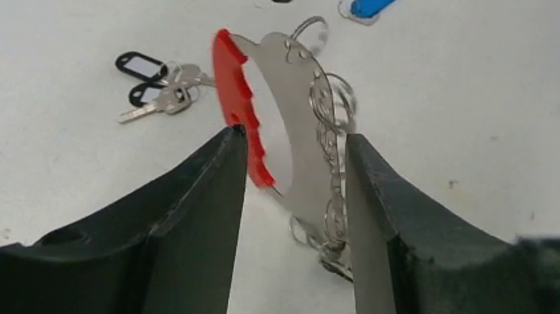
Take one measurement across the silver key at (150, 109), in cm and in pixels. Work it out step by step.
Actual size ≈ 4.8 cm
Edge pixels: (126, 122), (186, 93)
Apparent size = √((186 - 126)² + (122 - 93)²) = 67 px
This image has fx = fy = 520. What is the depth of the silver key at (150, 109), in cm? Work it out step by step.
Depth = focal length · actual size / apparent size = 520 · 4.8 / 67 = 37.3 cm
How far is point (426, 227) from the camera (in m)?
0.082
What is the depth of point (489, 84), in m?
0.382
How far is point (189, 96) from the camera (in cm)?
39.1
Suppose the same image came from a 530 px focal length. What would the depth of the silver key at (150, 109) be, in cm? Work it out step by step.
Depth = focal length · actual size / apparent size = 530 · 4.8 / 67 = 38.0 cm
